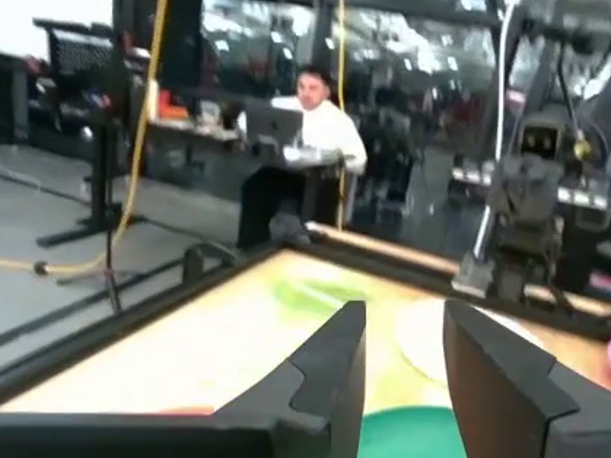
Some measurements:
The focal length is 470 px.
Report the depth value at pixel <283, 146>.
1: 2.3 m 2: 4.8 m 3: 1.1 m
1: 2.3 m

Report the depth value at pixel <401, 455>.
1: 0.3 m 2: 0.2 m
1: 0.3 m

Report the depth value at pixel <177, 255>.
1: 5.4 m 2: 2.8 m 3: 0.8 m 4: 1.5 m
2: 2.8 m

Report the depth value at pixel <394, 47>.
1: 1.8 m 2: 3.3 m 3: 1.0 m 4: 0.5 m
2: 3.3 m

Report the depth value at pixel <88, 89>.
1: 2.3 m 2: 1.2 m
1: 2.3 m

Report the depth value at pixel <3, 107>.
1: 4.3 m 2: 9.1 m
1: 4.3 m

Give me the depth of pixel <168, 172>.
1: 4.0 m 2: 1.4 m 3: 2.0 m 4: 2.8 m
1: 4.0 m

